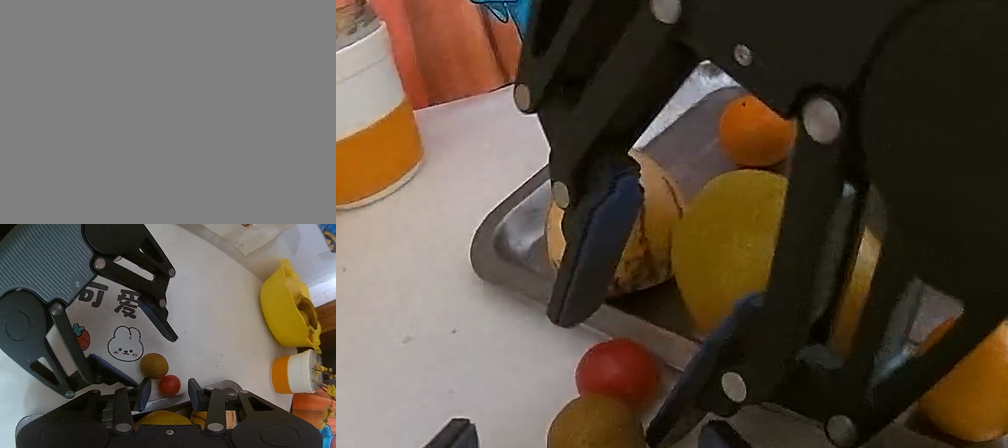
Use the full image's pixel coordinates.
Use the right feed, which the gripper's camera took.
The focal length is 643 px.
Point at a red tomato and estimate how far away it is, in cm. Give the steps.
Position in the image: (619, 370)
Opposite edges: (579, 359), (661, 383)
Span in pixels = √((661 - 579)² + (383 - 359)²) = 85 px
Actual span ≈ 2.4 cm
Distance from the camera = focal length · actual span / span in pixels = 643 · 2.4 / 85 = 18.2 cm
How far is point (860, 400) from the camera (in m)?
0.11
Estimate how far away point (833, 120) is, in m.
0.09
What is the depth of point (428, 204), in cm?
33.4
